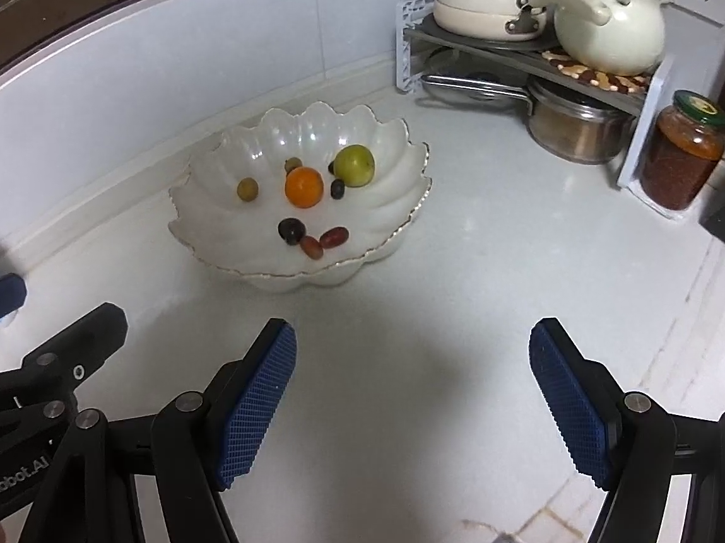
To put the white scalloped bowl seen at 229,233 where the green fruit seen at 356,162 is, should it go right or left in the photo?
right
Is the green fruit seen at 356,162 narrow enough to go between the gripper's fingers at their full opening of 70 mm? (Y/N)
Y.
